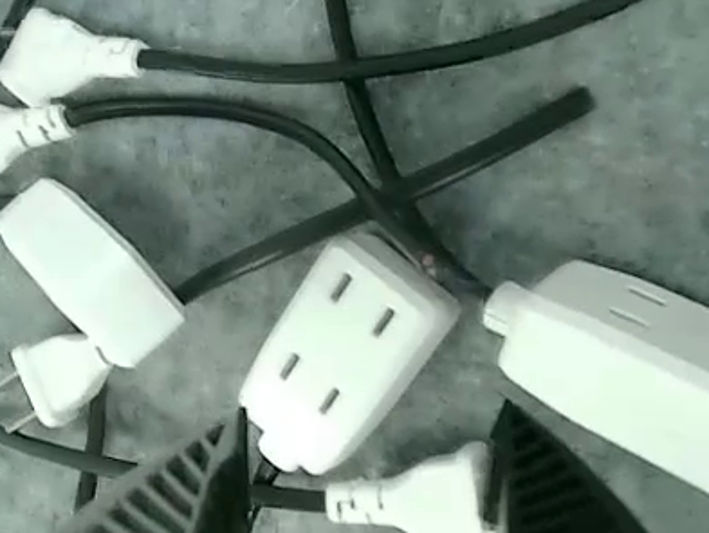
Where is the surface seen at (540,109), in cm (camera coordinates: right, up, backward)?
(3.6, 3.0, -16.1)

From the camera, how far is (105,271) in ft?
0.612

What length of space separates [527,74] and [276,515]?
4.50 inches

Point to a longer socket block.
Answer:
(650, 376)

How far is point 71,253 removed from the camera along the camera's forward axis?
0.616 feet

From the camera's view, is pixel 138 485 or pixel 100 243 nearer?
pixel 138 485

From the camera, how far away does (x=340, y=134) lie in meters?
0.180

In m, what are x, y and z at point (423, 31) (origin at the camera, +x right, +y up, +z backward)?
(0.014, 0.047, -0.167)

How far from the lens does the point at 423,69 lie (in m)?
0.166

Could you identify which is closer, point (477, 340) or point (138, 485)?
point (138, 485)

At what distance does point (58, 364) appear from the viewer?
7.98 inches

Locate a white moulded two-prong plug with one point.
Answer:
(412, 499)

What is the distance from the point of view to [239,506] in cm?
11.4

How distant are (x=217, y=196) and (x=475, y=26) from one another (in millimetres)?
70

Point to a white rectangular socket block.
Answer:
(343, 349)

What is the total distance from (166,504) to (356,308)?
76 mm

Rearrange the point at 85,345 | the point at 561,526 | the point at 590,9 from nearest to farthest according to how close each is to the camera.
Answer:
the point at 561,526
the point at 590,9
the point at 85,345

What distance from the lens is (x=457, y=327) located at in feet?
0.577

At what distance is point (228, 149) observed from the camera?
0.627 feet

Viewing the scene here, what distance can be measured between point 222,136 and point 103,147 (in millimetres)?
34
